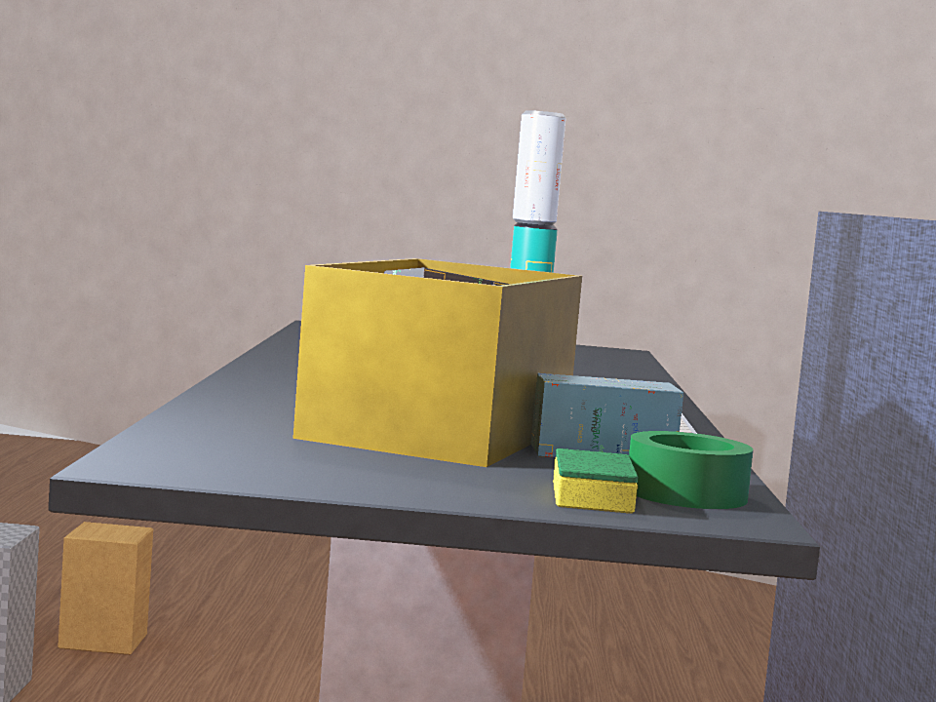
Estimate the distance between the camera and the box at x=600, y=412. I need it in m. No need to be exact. 1.4 metres
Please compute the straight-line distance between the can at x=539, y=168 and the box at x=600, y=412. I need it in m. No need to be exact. 0.4 metres
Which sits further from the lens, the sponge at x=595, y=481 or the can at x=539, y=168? the can
